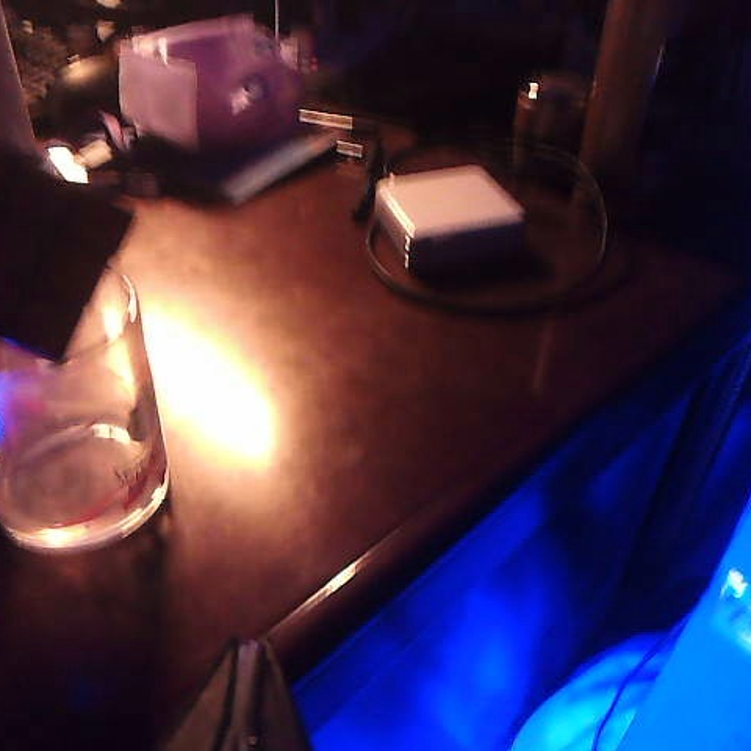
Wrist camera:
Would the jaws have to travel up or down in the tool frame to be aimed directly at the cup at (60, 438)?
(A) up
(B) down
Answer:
B
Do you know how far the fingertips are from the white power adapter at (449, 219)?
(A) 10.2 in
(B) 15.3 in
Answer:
B
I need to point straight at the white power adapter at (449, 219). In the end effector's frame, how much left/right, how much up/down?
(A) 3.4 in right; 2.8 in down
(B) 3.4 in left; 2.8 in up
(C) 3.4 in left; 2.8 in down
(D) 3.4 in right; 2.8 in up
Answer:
A
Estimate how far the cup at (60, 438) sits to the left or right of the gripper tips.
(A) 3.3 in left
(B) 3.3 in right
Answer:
A
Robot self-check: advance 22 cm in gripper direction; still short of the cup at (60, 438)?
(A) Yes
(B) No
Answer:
B
